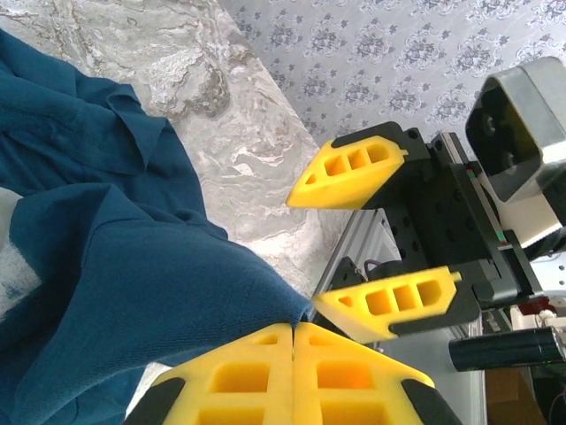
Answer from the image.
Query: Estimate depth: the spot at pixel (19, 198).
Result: 23.1 cm.
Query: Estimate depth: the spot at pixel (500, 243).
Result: 16.5 cm.
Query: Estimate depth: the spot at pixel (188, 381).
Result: 6.3 cm.
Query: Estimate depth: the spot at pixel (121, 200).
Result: 22.3 cm.
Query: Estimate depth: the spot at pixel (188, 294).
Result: 12.0 cm.
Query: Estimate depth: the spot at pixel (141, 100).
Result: 40.3 cm.
